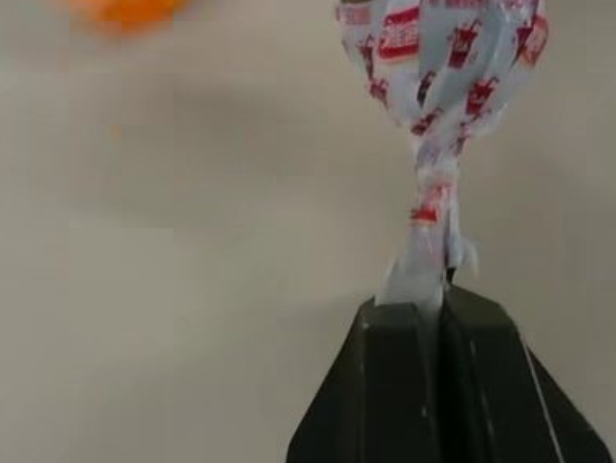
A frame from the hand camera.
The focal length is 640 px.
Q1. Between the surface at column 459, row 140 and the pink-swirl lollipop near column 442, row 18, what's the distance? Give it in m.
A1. 0.020m

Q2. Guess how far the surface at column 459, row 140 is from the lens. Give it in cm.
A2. 10.4cm

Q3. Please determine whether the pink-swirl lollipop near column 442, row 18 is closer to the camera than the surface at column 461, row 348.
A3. no

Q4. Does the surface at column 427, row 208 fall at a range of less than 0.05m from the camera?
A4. no

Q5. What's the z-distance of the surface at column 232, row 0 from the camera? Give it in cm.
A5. 14.0cm

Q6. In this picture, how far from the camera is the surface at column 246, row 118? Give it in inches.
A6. 5.1in

